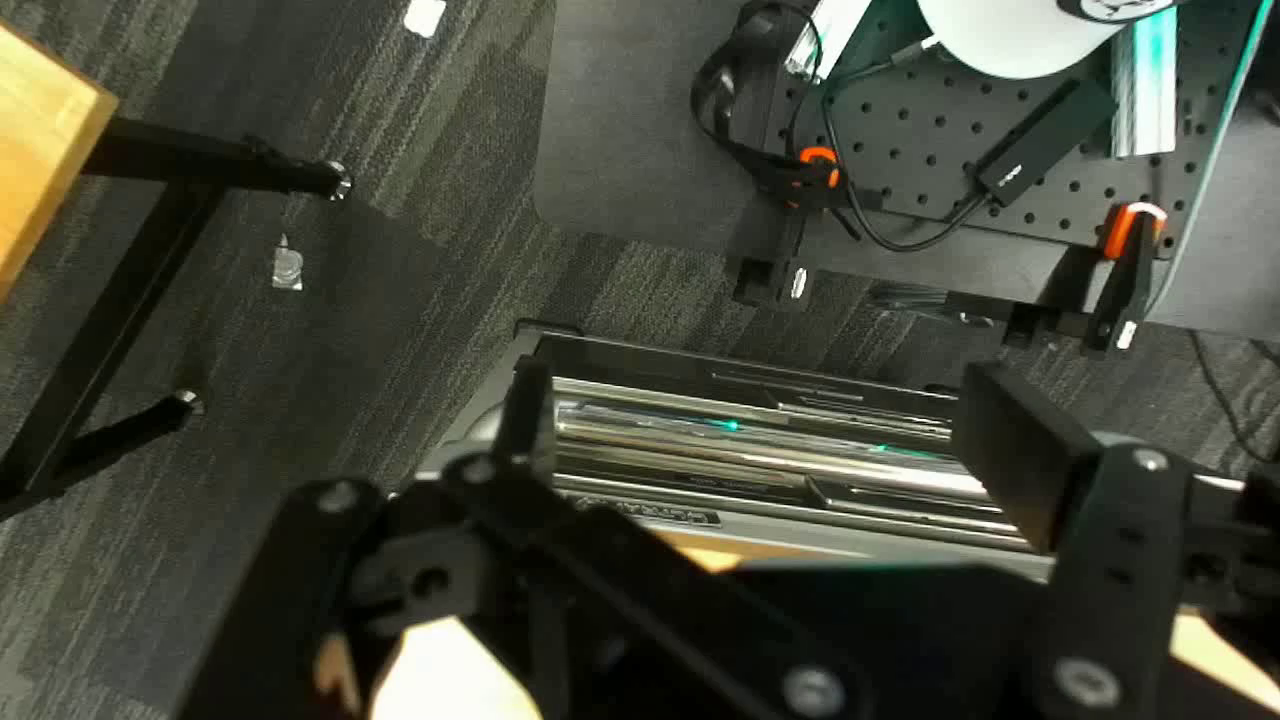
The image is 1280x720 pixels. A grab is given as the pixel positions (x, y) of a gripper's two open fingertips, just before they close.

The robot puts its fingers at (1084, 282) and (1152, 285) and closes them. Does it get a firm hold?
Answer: Yes

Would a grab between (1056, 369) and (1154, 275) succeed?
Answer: No

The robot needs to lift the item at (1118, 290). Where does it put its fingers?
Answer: [[1081, 278], [1158, 287]]

